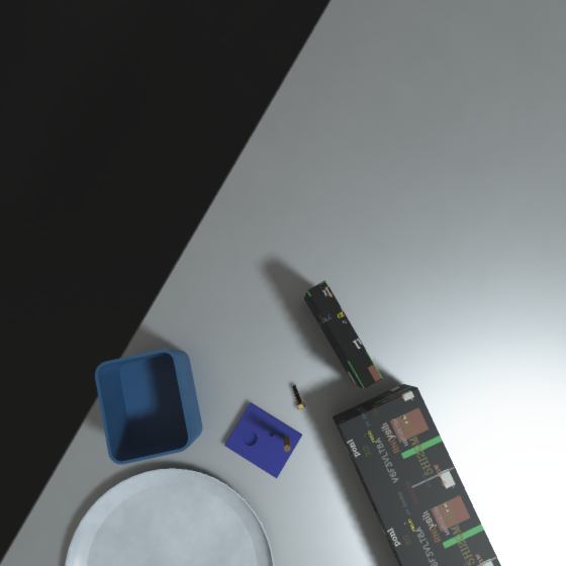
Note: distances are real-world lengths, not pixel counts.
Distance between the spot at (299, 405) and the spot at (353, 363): 10 cm
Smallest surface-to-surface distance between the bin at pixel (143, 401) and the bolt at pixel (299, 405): 10 cm
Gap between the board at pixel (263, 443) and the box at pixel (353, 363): 7 cm
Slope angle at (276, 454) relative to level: 0°
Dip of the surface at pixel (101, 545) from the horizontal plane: 0°
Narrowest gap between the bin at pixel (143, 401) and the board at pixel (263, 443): 3 cm
